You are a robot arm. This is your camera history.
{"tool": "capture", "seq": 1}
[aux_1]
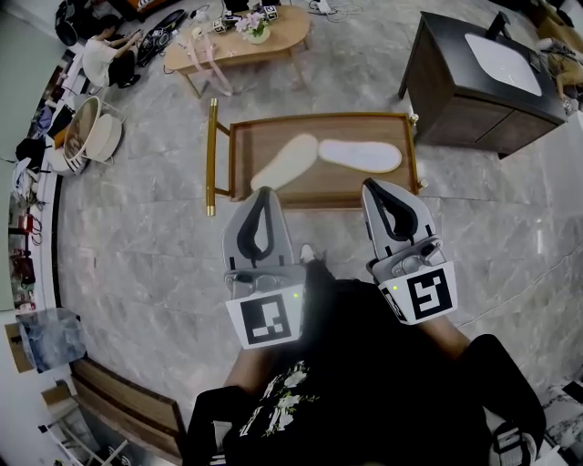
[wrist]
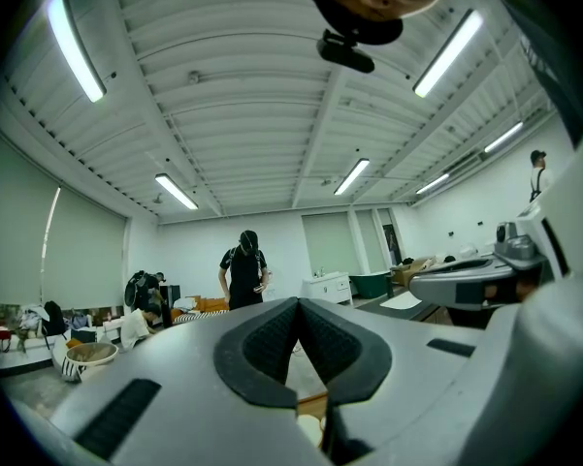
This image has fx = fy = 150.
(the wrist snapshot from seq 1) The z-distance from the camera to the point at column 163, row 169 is 1.7 metres.
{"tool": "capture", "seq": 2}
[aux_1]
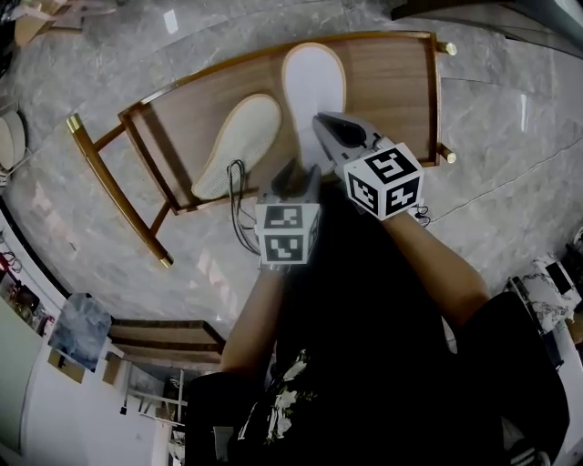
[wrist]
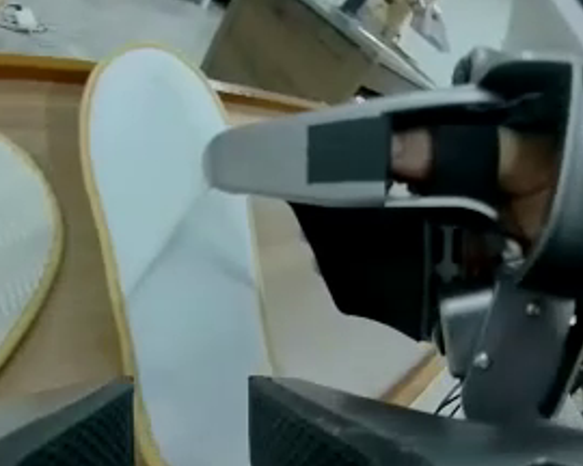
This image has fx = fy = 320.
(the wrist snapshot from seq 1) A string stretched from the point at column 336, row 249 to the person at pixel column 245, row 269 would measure 3.0 metres.
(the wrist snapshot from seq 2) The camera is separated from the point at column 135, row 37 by 1.6 metres.
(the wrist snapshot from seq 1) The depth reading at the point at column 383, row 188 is 3.6 metres.
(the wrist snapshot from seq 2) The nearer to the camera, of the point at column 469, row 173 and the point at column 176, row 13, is the point at column 469, row 173.
